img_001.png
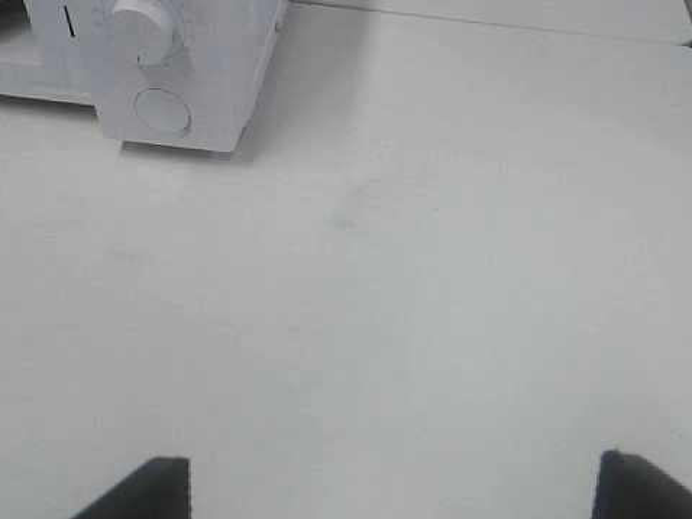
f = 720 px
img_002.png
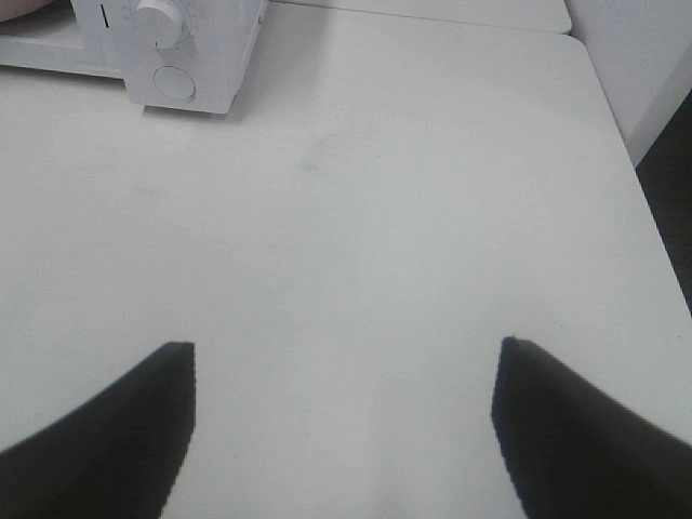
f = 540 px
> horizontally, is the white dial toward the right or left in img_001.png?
left
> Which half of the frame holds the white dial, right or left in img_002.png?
left
